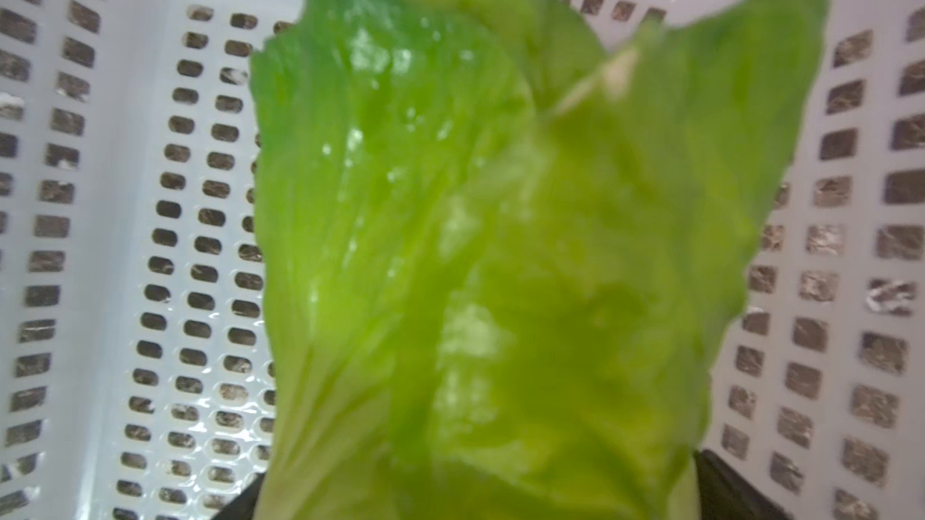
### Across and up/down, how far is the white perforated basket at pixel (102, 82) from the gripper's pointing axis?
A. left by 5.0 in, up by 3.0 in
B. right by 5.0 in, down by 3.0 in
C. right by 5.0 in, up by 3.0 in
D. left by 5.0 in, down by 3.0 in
A

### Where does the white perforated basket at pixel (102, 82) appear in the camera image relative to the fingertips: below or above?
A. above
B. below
A

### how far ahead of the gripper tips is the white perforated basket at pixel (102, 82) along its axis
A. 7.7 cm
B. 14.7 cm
A

